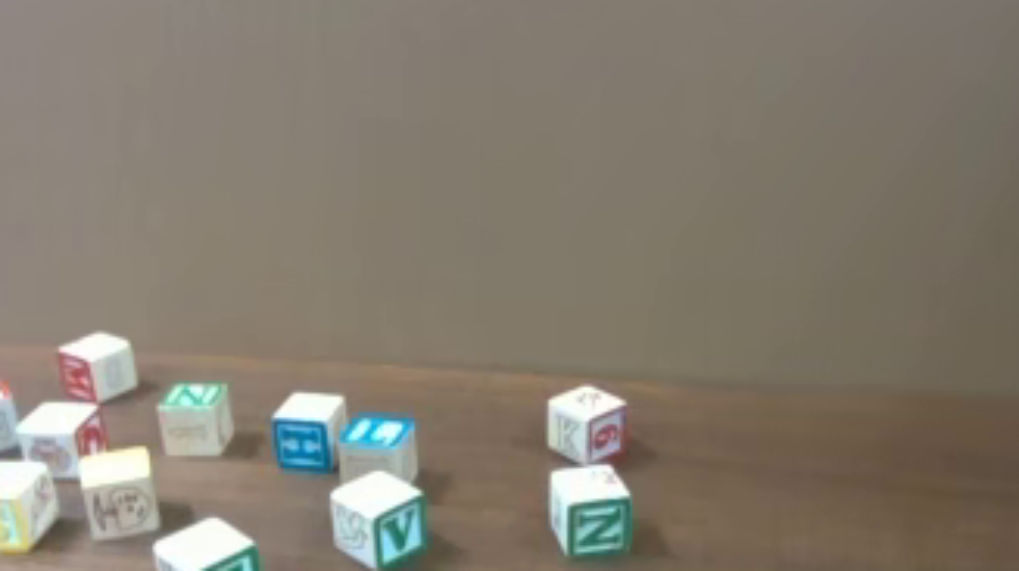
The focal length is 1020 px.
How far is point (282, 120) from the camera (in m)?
0.60
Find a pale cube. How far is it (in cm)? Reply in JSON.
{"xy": [207, 556], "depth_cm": 40.5}
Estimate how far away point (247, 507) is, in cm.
49.6
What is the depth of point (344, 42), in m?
0.57
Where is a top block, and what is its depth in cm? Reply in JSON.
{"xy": [98, 360], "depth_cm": 59.3}
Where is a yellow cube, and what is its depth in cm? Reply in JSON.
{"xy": [7, 500], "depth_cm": 45.0}
